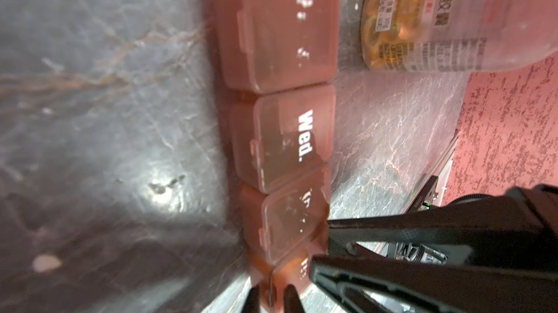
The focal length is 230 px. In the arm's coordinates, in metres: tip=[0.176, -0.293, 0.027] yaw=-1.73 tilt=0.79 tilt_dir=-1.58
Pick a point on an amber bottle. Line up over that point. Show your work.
Amber bottle: pixel (441, 28)
Spot straight below the gripper: (270, 300)
Error right in the image ≈ 0.087 m
Error up in the image ≈ 0.100 m
Image right, in the arm's axes = (cos(yaw), sin(yaw)) = (cos(-1.73), sin(-1.73)) = (-0.159, -0.987)
Image up, in the arm's axes = (-sin(yaw), cos(yaw)) = (0.987, -0.159)
Move = error right · image right + error up · image up = 0.087 · (-0.159, -0.987) + 0.100 · (0.987, -0.159) = (0.085, -0.102) m
Target = tip + move = (0.176, -0.293) + (0.085, -0.102) = (0.261, -0.395) m
Length of the move = √(0.085² + (-0.102)²) = 0.133 m
Already lined up (within 0.02 m)? 0.133 ≥ 0.02, so no
